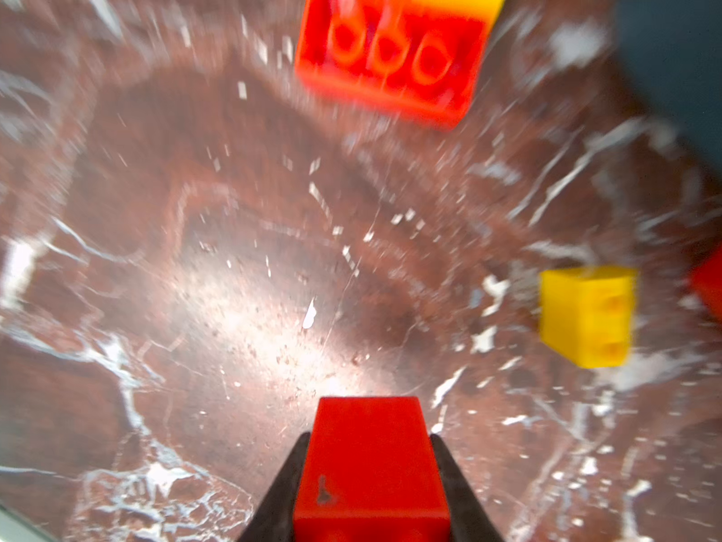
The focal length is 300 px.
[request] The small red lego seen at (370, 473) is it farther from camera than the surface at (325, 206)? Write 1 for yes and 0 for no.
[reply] 0
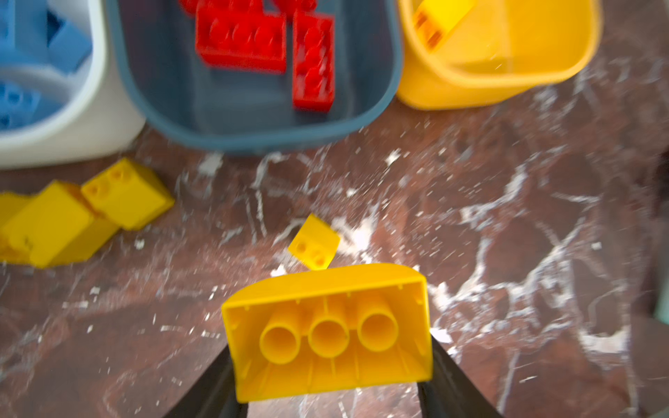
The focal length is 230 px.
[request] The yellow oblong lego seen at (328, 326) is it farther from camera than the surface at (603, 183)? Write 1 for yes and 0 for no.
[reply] 0
